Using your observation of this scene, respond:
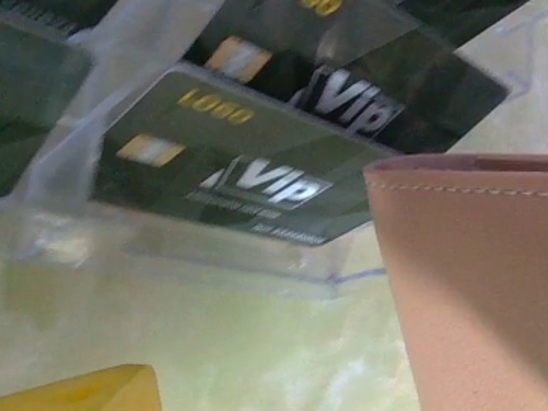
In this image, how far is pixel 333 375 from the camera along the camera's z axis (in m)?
0.20

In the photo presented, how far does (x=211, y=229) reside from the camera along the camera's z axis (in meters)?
0.17

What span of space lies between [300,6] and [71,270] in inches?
3.19

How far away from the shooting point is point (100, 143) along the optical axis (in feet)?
0.41

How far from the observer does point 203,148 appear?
132 millimetres

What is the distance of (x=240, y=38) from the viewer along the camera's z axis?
0.12 metres

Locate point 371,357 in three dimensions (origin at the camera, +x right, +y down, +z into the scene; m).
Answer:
(0.034, 0.053, 0.208)

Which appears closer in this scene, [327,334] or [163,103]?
[163,103]

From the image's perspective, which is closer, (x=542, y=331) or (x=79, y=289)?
(x=542, y=331)

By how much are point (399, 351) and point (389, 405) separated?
0.02 meters

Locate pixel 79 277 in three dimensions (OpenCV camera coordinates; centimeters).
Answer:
(-4.5, 1.7, 14.8)

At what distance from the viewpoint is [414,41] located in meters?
0.13

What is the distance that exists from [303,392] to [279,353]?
1.6cm

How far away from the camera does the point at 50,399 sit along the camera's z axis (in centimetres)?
8.2

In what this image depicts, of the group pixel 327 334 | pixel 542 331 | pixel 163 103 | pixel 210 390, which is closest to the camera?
pixel 542 331

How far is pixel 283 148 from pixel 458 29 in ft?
0.21

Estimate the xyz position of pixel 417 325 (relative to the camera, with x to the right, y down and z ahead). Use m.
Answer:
(0.028, 0.024, 0.114)

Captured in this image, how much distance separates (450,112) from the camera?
155 millimetres

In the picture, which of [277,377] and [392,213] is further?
[277,377]

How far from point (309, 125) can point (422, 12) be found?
5.0cm

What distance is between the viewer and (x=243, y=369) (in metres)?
0.17

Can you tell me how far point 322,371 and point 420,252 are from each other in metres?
0.10

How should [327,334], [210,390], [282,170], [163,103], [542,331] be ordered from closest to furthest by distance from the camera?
[542,331] < [163,103] < [282,170] < [210,390] < [327,334]
